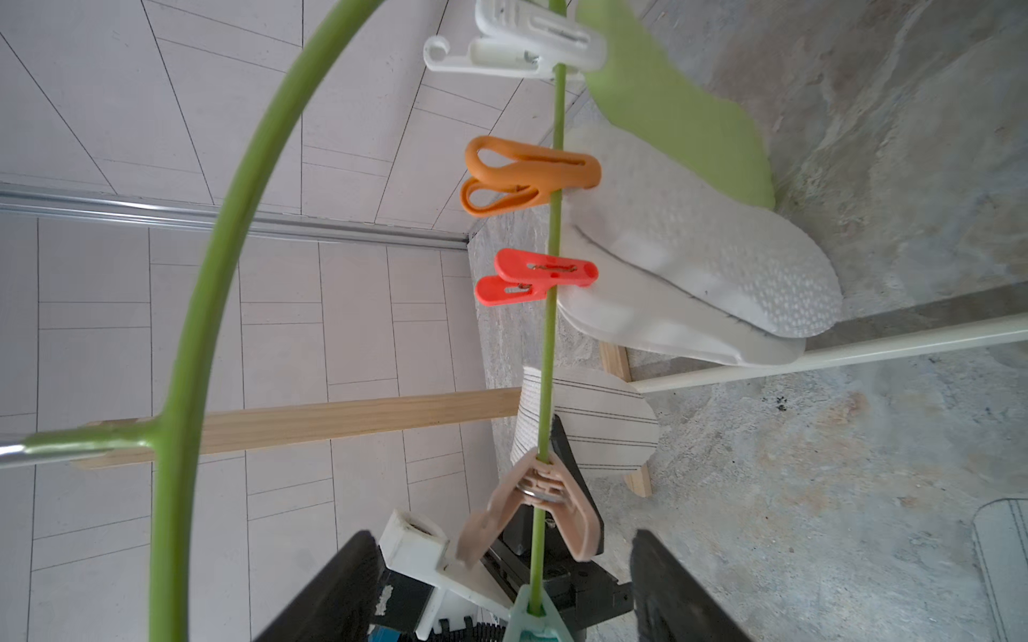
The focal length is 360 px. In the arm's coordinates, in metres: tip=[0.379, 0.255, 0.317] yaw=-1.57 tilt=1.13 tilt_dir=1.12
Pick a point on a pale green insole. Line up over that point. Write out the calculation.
Pale green insole: pixel (665, 114)
Going straight down, the gripper lands at: (911, 412)
Error right in the picture ≈ -0.050 m
Error up in the picture ≈ 0.154 m
Picture right, in the arm's axes = (cos(yaw), sin(yaw)) = (cos(-1.57), sin(-1.57)) = (0.001, -1.000)
Picture up, in the arm's axes = (-sin(yaw), cos(yaw)) = (1.000, 0.001)
Move = error right * picture right + error up * picture up = -0.050 * (0.001, -1.000) + 0.154 * (1.000, 0.001) = (0.154, 0.050) m
Goal = tip + move = (0.379, 0.255) + (0.154, 0.050) = (0.533, 0.305) m
Distance to move = sqrt(0.154^2 + 0.050^2) = 0.162 m
Lined up before the move (within 0.02 m)? 0.162 >= 0.02, so no
